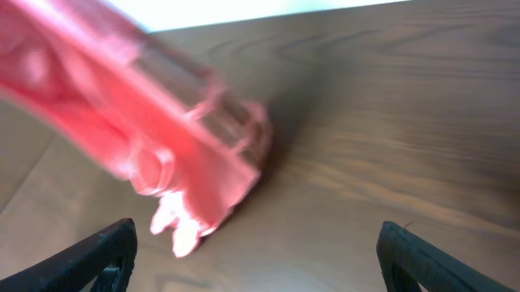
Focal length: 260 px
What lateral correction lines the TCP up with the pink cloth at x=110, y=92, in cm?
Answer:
Just about 13.7 centimetres to the left.
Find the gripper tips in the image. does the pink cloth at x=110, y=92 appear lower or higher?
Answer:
In the image, the pink cloth at x=110, y=92 appears higher than the gripper tips.
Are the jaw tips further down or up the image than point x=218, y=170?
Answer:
In the image, the jaw tips appear further down.
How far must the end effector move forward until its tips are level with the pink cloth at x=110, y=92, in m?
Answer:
Looks like 0.168 metres.
